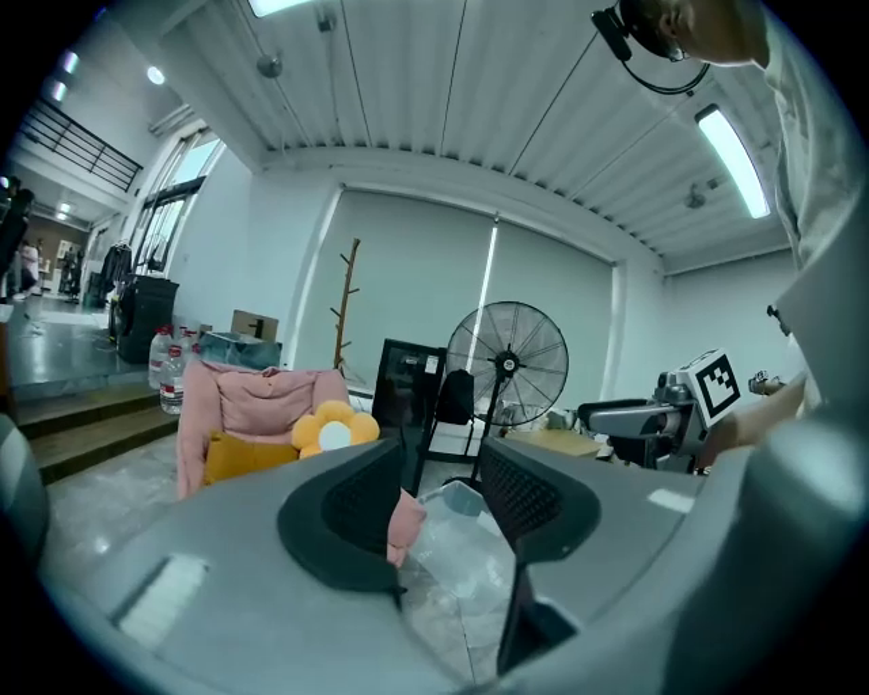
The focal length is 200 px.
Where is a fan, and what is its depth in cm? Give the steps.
Location: (511, 346)
Opposite edges: (474, 382), (561, 333)
Apparent size = √((561 - 474)² + (382 - 333)²) = 100 px
Physical size ≈ 61.8 cm
Depth = focal length × physical size / apparent size = 200 × 61.8 / 100 = 123.6 cm
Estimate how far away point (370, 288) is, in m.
1.827
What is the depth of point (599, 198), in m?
1.532
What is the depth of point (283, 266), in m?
1.561
